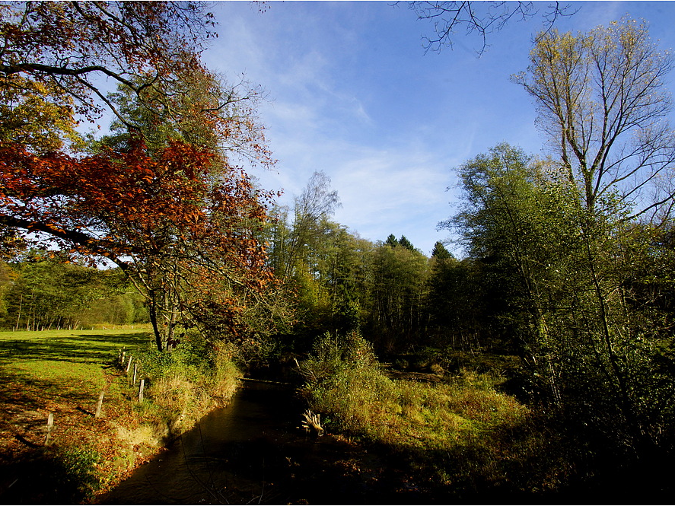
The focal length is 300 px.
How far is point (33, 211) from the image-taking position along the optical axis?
3992 mm

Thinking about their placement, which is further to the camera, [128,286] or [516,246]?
[128,286]

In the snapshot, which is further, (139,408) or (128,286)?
(128,286)

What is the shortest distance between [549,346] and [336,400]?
8577mm

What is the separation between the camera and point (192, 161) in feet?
17.3

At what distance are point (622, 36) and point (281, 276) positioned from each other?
679 inches

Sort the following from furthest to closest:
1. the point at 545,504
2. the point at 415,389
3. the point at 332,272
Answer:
the point at 332,272 > the point at 415,389 > the point at 545,504

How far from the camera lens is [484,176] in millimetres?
13744

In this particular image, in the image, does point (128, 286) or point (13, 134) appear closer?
point (13, 134)

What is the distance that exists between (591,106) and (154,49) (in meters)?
13.1

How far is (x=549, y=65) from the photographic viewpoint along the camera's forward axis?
36.3 ft

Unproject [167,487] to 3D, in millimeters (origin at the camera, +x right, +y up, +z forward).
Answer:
(-4030, -5528, 7134)

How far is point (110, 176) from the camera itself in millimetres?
4156

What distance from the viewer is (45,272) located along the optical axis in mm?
22959

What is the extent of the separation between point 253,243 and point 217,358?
476 inches

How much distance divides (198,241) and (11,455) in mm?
6367

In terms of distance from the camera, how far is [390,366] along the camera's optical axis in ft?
67.0

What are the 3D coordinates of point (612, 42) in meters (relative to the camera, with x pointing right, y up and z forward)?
(8.85, 6.76, 9.92)

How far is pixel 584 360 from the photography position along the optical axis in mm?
5224

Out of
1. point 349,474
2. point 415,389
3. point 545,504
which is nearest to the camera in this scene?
point 545,504

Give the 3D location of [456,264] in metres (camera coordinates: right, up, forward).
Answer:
(8.16, -0.80, 21.13)

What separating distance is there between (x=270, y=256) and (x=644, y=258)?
1815 cm

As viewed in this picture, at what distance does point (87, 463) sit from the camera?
21.9 feet
